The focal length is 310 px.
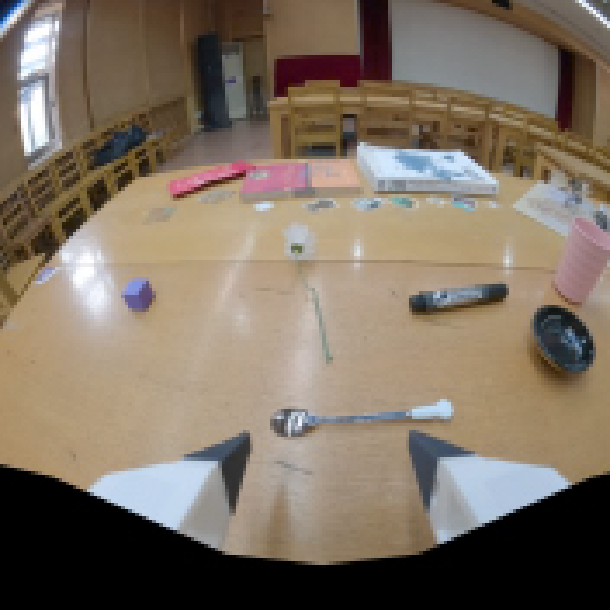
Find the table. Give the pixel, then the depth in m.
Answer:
[143,372], 0.280 m

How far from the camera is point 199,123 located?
184.78 inches

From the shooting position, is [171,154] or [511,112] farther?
[171,154]

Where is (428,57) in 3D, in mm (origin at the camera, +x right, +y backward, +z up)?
(2235, -3840, 4652)

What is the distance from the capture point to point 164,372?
0.280 meters

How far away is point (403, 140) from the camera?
2.076 metres

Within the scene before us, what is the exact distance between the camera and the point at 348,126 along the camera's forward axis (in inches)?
111.60

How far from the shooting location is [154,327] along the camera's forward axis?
32.6 centimetres

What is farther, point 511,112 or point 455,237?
point 511,112

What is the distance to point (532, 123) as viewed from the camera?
5.748ft

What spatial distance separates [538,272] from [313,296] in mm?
341

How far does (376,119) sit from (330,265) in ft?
7.383

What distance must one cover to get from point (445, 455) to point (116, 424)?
28.0cm

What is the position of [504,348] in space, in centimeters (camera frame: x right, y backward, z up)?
(21.0, -27.0, -4.9)

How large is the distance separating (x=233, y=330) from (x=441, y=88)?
6.308m

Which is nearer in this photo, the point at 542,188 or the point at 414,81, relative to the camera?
the point at 542,188

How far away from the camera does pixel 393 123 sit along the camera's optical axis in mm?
2012

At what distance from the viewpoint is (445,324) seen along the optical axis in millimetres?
301
